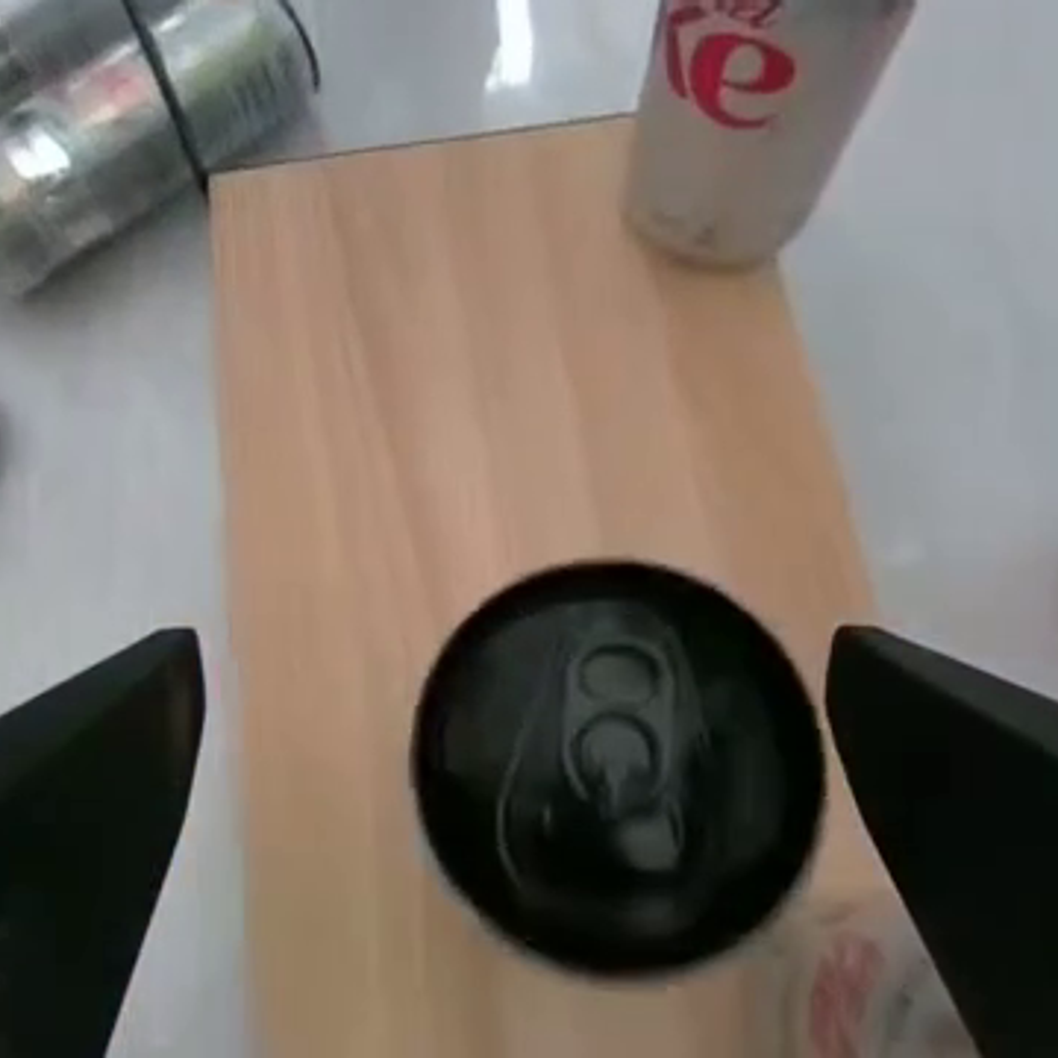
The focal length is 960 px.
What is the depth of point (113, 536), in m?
0.356
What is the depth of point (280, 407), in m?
0.319
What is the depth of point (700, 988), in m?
0.254
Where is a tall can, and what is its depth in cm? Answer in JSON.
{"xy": [762, 63], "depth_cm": 24.2}
